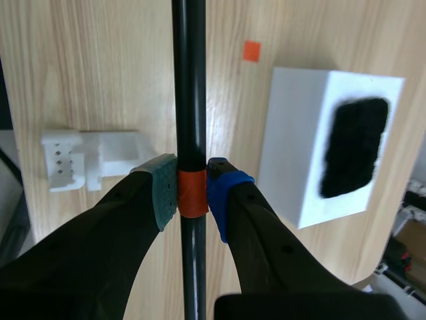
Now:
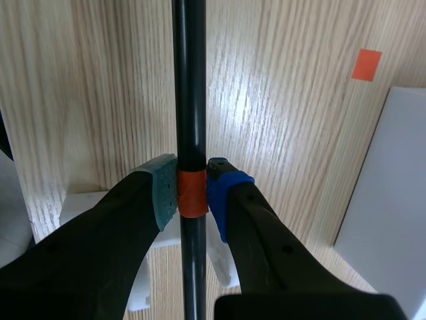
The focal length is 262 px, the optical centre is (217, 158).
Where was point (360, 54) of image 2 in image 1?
[245, 43]
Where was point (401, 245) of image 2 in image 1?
[288, 173]
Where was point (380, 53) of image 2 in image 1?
[259, 43]
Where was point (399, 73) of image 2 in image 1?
[278, 57]
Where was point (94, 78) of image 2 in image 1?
[64, 50]
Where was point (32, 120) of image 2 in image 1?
[23, 75]
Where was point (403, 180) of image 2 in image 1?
[285, 127]
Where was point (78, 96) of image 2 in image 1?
[53, 61]
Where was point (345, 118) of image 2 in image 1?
[243, 87]
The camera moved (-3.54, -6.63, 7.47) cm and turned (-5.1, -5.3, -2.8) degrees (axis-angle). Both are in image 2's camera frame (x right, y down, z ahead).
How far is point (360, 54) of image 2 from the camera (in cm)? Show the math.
Match in image 1: (245, 43)
Lens distortion: small
Corrected for the turn = (245, 43) rotated by (5.1, 5.3, 2.8) degrees = (278, 14)
Disparity in x = 278 - 360 = -82 px
Pixels from centre = 278 - 217 = 61 px
Depth = (focal length * move right - pixels from centre * move ahead) / disparity = (262 * (-3.54) - 61 * 7.47) / (-82) = (-927.48 - 455.67) / (-82) = -1383.15 / (-82) = 16.9 cm
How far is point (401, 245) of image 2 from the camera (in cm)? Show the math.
Match in image 1: (288, 173)
Lens distortion: small
Corrected for the turn = (288, 173) rotated by (5.1, 5.3, 2.8) degrees = (314, 154)
Disparity in y = 154 - 245 = -91 px
Pixels from centre = 154 - 158 = -4 px
Depth = (focal length * move down - pixels from centre * move ahead) / disparity = (262 * (-6.63) - (-4) * 7.47) / (-91) = (-1737.06 - (-29.88)) / (-91) = -1707.18 / (-91) = 18.8 cm
